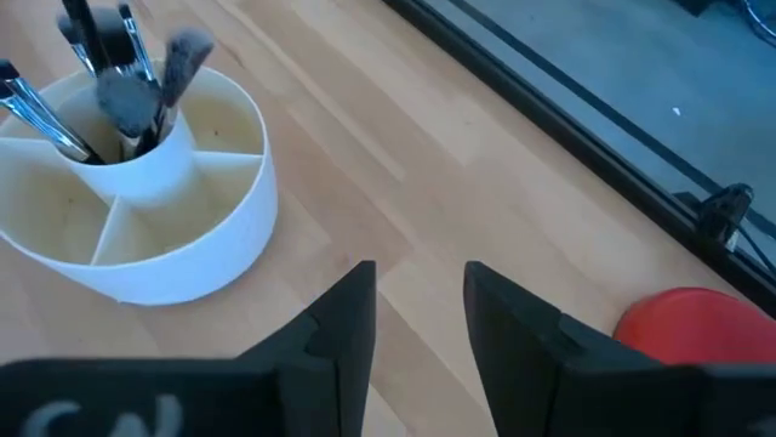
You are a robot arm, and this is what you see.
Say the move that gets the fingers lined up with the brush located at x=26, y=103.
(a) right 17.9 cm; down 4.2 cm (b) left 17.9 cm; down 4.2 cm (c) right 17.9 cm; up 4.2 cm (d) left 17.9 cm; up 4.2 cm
(d)
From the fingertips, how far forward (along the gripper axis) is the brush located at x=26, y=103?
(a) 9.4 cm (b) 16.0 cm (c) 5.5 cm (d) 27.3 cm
(a)
